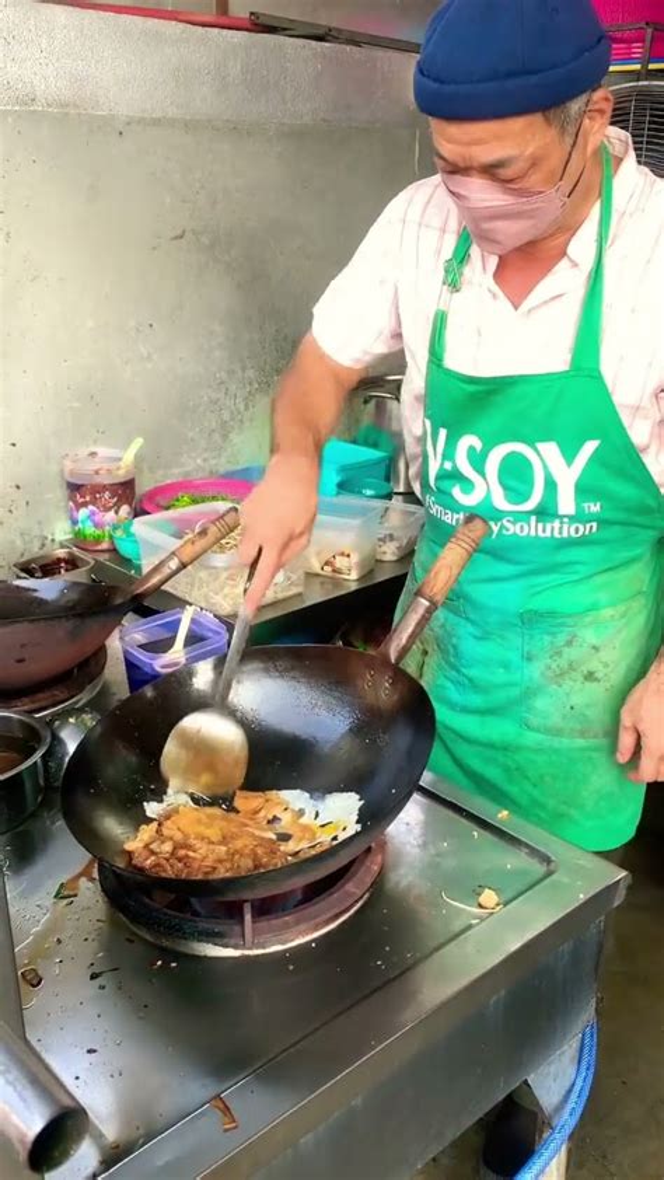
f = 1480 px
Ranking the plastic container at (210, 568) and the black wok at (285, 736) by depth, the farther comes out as the plastic container.
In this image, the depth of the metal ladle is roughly 1.56 meters.
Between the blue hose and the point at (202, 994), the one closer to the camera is the point at (202, 994).
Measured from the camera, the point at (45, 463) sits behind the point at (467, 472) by 0.53 meters.
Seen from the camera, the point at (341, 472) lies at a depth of 2.51 meters.
